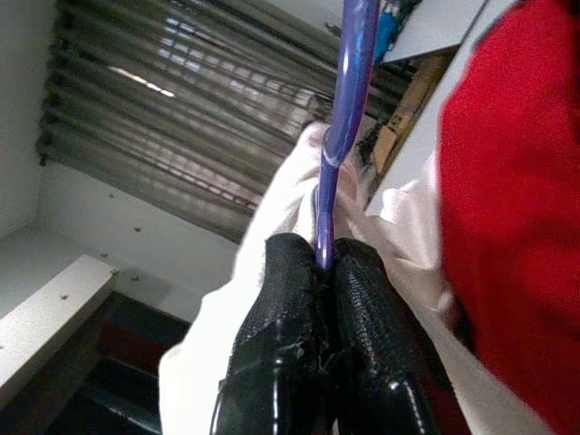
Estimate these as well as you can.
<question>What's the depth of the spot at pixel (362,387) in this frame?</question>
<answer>Estimated at 6.0 cm.</answer>
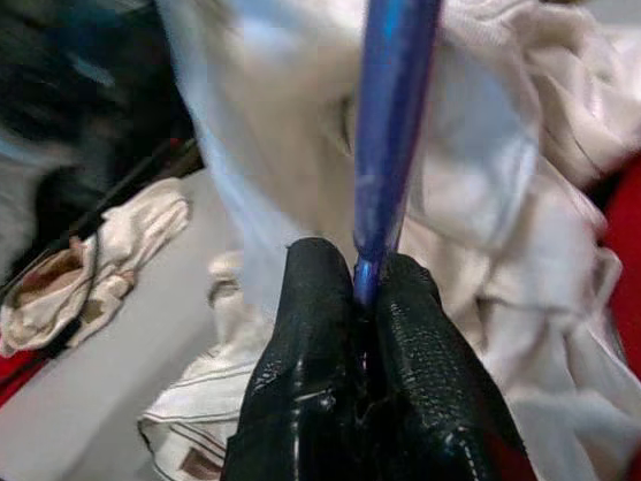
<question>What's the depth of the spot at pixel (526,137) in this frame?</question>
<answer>Estimated at 23.0 cm.</answer>
